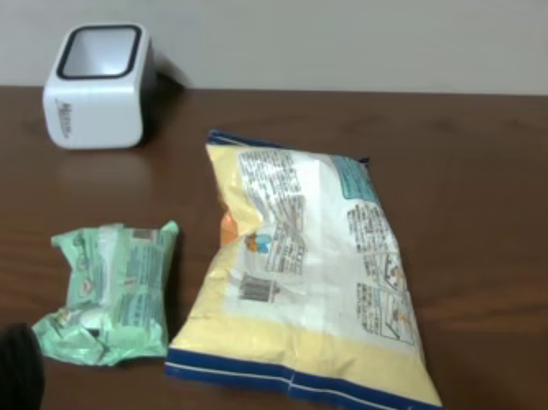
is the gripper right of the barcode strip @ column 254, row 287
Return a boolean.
true

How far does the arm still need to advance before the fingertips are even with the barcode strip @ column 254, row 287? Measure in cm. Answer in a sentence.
For the fingertips to be even with the barcode strip @ column 254, row 287, the arm must advance 14.6 cm.

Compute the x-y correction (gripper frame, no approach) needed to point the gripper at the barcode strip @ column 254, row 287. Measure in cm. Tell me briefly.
The gripper should go 2.5 cm left and 9.3 cm down.

